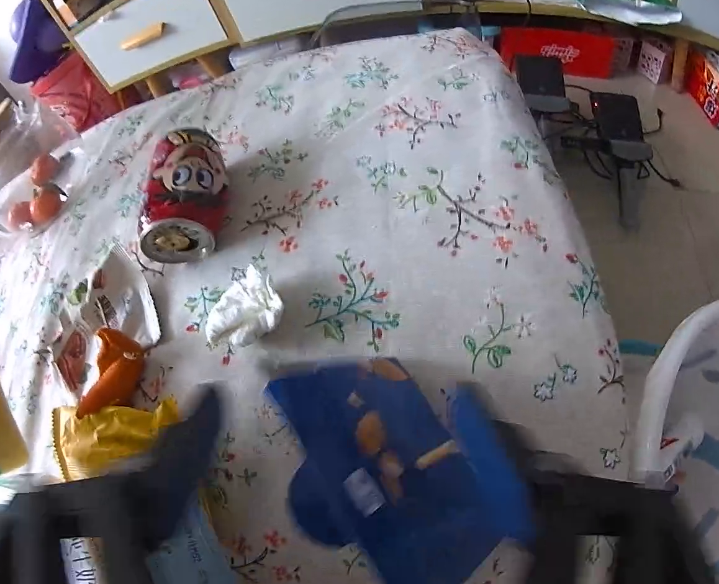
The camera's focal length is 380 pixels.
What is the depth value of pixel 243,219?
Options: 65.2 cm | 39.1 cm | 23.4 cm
23.4 cm

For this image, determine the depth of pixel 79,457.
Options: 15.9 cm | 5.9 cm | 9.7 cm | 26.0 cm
15.9 cm

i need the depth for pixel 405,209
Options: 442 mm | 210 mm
210 mm

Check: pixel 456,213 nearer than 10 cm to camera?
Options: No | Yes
No

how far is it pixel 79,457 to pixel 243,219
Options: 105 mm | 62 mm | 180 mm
180 mm

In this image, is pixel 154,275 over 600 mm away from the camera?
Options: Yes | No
No

